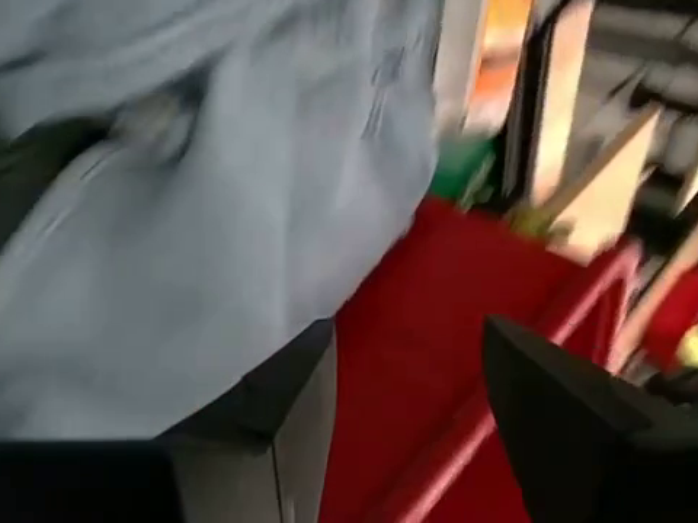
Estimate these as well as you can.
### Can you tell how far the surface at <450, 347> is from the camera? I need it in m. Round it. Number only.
0.32

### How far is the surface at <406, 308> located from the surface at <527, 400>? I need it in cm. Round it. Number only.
27

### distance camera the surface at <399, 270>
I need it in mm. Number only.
373

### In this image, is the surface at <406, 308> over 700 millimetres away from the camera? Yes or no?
No.

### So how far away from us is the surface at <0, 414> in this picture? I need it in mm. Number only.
220

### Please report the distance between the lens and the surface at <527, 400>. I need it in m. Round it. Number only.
0.08

